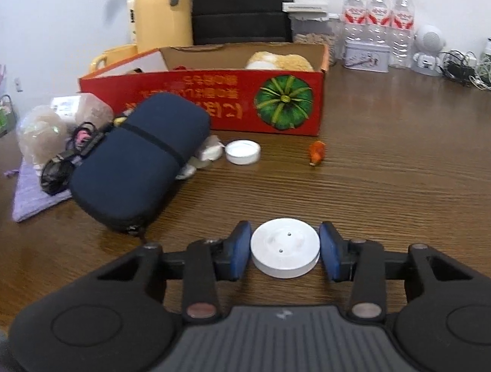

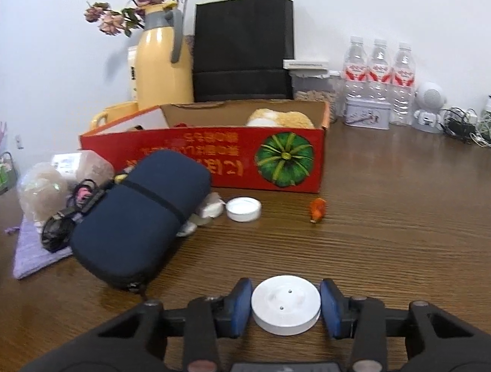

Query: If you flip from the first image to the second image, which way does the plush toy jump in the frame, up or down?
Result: down
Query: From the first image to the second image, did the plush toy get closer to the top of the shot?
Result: no
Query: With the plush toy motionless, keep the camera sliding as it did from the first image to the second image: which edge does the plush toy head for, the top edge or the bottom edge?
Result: the bottom edge
